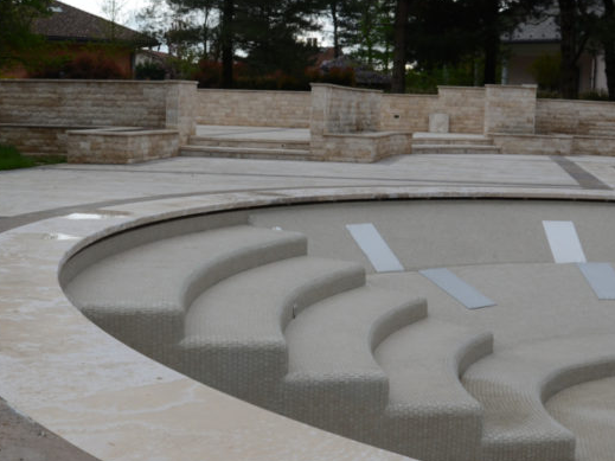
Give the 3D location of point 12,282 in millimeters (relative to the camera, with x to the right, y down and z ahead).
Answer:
(-1715, 303, 5155)

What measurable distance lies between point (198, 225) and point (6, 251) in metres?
2.59

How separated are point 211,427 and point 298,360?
2742 millimetres

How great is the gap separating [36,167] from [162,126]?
4.35 meters

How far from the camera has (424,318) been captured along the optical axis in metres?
8.17

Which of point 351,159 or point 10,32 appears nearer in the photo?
point 351,159

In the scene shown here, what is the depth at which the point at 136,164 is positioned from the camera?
14921 millimetres

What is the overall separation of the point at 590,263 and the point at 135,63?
140 feet

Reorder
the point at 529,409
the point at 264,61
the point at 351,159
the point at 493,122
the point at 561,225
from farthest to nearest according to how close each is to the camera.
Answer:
the point at 264,61
the point at 493,122
the point at 351,159
the point at 561,225
the point at 529,409

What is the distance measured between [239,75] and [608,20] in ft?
46.8

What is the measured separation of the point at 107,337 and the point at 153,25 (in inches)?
1170

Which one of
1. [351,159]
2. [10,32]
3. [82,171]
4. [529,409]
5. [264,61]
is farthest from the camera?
[264,61]

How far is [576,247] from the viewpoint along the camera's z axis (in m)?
11.1

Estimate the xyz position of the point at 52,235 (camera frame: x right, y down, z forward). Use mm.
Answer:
(-1953, 37, 6815)

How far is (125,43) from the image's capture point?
121 feet

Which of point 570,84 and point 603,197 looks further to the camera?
point 570,84

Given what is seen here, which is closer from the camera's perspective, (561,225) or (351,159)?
(561,225)

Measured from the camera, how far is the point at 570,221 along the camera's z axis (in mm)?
11439

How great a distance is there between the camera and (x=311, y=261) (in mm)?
8100

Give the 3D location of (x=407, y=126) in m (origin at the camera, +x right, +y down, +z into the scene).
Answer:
(2.86, -3.00, 26.00)

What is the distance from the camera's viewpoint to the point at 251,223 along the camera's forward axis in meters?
9.28

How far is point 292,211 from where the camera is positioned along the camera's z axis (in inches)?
389

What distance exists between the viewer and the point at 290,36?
32762 millimetres
